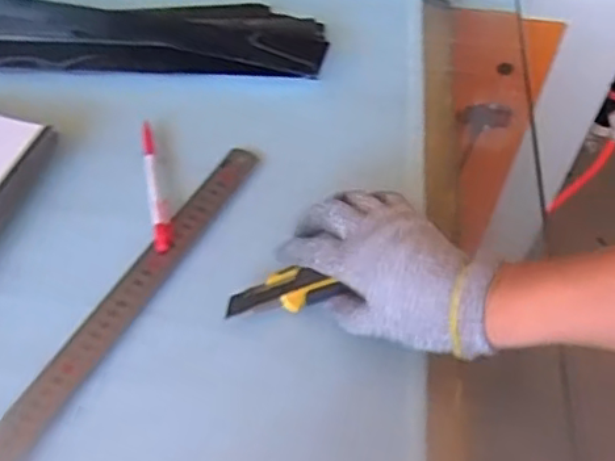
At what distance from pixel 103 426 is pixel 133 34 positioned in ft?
1.23

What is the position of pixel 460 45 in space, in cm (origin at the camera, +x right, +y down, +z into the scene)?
(18.1, -21.9, 88.8)

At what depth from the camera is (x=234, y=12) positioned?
2.394 ft

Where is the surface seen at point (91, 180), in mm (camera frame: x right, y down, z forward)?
(-180, -42, 619)

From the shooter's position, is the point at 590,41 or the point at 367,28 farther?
the point at 590,41

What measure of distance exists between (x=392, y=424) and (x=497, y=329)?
10.9cm

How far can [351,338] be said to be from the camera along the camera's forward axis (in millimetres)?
517

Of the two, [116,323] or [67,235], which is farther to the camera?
[67,235]

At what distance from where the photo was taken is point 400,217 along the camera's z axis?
49.2cm

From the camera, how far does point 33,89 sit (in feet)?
2.17

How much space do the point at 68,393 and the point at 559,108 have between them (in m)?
0.70

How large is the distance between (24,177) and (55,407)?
0.21 m

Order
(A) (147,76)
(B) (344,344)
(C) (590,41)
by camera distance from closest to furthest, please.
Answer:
1. (B) (344,344)
2. (A) (147,76)
3. (C) (590,41)

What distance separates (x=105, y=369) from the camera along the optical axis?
0.51 metres

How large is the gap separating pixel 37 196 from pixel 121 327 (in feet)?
0.50

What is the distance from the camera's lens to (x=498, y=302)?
0.44m

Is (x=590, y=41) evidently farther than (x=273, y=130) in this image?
Yes

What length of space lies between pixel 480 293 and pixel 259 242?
0.19 metres

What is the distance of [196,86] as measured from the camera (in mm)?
660

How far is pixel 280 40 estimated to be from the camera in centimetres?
69.4

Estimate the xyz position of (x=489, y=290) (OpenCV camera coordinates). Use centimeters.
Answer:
(10.8, 3.6, 44.3)

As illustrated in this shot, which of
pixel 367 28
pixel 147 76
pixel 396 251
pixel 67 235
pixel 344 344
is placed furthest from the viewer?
pixel 367 28

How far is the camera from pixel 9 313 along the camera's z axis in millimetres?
550
